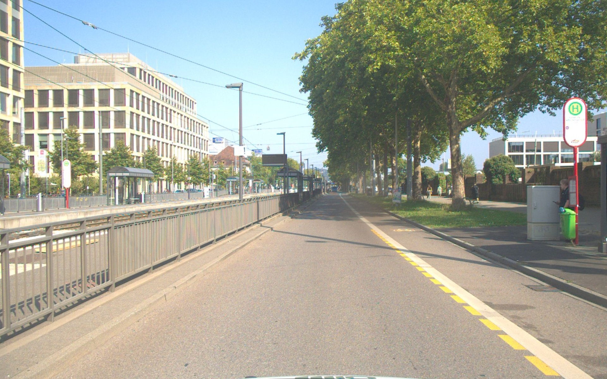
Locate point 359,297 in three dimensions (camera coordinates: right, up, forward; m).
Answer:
(0.75, -1.55, 7.49)

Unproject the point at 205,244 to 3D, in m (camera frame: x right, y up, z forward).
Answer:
(-2.28, -1.23, 11.32)

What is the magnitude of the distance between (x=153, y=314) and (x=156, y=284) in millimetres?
1438

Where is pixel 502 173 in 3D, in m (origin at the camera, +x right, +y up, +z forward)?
(17.40, 1.07, 45.77)

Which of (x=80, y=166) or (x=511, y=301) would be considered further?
(x=80, y=166)

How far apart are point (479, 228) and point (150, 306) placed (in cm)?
1514

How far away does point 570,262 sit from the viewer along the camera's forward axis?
34.4ft

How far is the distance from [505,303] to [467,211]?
20.8 m

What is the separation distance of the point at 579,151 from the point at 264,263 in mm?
8375

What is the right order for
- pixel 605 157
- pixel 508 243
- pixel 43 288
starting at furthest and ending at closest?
pixel 508 243 > pixel 605 157 > pixel 43 288

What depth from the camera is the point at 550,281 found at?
359 inches

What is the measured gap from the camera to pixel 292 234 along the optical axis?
58.1ft

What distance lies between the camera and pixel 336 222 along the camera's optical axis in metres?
24.6

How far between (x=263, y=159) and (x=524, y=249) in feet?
76.5

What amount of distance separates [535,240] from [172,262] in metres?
10.00

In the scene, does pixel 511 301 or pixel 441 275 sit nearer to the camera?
pixel 511 301

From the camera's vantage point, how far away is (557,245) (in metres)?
13.2

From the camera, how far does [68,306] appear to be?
5.47 m

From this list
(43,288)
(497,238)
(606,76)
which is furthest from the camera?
(606,76)

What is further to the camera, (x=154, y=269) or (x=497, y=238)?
(x=497, y=238)

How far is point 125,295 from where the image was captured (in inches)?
260

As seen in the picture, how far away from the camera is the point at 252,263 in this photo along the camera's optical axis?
419 inches

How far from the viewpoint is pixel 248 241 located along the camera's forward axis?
1415cm
